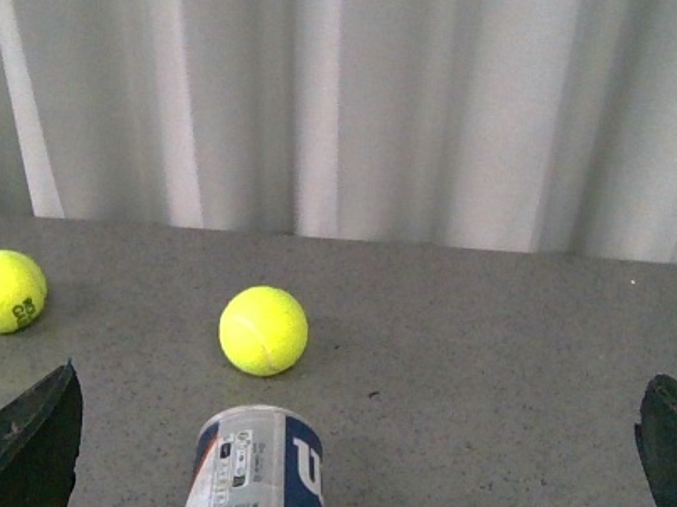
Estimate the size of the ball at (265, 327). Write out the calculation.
Actual size ≈ 6.8 cm
Edge pixels: (231, 362), (294, 299)
Size in the image = √((294 - 231)² + (362 - 299)²) = 89 px
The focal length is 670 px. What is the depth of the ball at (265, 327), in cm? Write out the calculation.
Distance = focal length · actual size / size in the image = 670 · 6.8 / 89 = 51.2 cm
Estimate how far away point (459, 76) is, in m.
0.637
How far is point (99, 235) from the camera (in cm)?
72.6
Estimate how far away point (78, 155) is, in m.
0.712
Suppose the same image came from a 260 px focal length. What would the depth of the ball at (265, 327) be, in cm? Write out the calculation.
Distance = focal length · actual size / size in the image = 260 · 6.8 / 89 = 19.9 cm
